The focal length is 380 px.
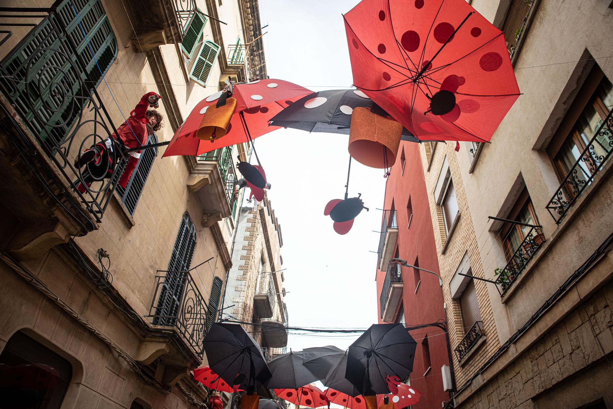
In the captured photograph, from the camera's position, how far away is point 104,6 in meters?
6.43

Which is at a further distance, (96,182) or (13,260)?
(96,182)

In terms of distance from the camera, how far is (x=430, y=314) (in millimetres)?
13234

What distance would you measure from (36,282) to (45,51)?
9.64 feet

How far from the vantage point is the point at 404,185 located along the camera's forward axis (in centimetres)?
1966

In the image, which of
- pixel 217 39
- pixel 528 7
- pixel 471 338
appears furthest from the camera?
pixel 217 39

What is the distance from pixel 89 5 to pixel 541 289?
8.67 m

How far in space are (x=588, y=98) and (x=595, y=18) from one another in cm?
110

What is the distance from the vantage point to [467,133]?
5.31m

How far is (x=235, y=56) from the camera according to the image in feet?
42.4

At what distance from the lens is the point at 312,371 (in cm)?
1128

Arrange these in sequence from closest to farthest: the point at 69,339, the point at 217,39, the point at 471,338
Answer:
the point at 69,339, the point at 471,338, the point at 217,39

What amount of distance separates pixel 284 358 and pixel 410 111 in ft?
29.7

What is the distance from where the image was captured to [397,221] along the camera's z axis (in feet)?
67.4

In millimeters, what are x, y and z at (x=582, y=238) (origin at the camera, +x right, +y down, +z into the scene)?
(3853, 471, 5328)

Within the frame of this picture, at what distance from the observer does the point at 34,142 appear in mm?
3771

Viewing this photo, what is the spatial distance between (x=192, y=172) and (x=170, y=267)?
8.94 ft

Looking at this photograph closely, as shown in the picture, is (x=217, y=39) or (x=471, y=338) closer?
(x=471, y=338)

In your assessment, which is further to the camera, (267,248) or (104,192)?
(267,248)

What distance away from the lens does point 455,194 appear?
11.3m

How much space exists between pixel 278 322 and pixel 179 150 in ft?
51.4

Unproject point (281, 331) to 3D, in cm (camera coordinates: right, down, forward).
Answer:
(-134, 682, 2045)

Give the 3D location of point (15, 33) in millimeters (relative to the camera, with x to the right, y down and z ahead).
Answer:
(-3428, -2020, 4500)
